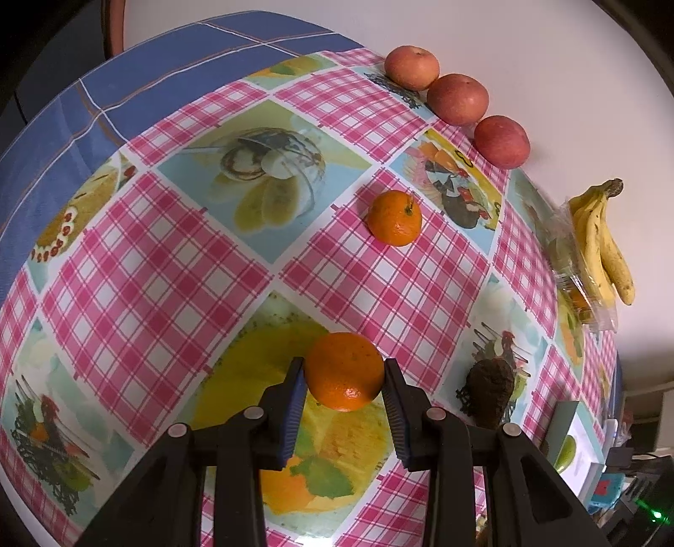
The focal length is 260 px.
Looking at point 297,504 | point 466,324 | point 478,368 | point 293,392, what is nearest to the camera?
point 293,392

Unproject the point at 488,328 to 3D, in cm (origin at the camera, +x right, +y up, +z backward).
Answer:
(11.7, -2.5, -18.1)

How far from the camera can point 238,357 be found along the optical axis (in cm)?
12.1

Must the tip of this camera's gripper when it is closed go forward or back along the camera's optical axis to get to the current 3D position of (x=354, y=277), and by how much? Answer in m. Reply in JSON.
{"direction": "forward", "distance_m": 0.023}

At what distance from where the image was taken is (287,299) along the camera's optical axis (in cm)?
13.7

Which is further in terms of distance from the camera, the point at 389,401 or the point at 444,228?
the point at 444,228

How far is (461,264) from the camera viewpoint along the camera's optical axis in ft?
0.604

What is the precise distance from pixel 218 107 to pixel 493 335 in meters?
0.294

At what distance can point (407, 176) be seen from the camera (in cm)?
18.8

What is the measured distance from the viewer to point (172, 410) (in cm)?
10.2

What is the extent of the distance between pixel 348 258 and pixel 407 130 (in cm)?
15.8

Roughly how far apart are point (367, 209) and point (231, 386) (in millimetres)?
138

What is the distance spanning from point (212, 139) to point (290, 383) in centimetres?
17.1

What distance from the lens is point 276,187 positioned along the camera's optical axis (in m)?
0.151

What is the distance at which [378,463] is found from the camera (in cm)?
12.9

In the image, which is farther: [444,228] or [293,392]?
[444,228]

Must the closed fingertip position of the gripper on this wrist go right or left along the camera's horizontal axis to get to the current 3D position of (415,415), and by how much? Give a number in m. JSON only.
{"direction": "right", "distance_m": 0.024}

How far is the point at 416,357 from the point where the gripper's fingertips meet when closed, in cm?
5.3

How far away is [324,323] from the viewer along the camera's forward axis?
140 millimetres

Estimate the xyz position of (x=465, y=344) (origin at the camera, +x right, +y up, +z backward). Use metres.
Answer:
(0.090, -0.035, -0.170)

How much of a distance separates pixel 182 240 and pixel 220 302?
0.044 meters

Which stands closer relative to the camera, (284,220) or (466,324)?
(284,220)

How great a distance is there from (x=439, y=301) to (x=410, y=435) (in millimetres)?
120

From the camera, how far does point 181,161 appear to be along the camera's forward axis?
133mm

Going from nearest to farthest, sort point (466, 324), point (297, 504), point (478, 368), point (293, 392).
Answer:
point (293, 392), point (297, 504), point (478, 368), point (466, 324)

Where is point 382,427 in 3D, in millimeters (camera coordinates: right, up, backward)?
(24, -77, -136)

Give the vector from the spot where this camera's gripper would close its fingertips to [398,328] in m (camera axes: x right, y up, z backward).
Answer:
(0.035, 0.015, -0.024)
